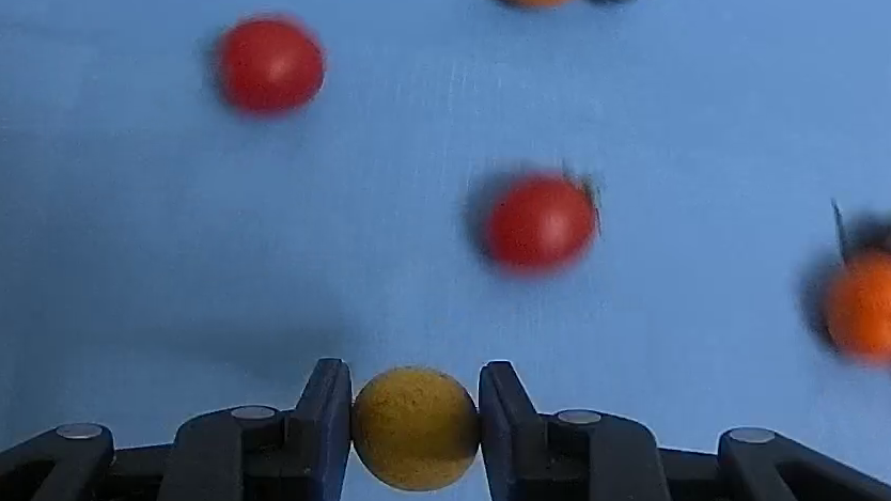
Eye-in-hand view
width of the red round fruit near (266, 59) in mm? Format: JSON

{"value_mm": 32}

Tell me the distance between the camera and the yellow fruit near (415, 420). Answer in mm. Format: JSON

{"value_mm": 129}

Range to the red round fruit near (266, 59) in mm? Format: JSON

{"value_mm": 227}

